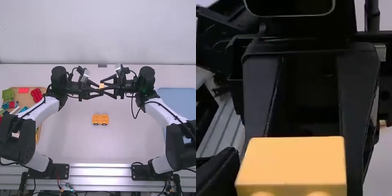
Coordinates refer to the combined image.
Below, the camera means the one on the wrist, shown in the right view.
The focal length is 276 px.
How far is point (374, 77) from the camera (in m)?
0.12
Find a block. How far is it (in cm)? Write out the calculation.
Pixel: (291, 176)
Opposite edges: (236, 180), (346, 180)
Size in the image = 346 - 236 = 110 px
Actual size ≈ 3.1 cm
Distance from the camera = focal length × actual size / size in the image = 276 × 3.1 / 110 = 7.8 cm
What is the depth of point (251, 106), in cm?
11.8
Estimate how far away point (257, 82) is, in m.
0.13
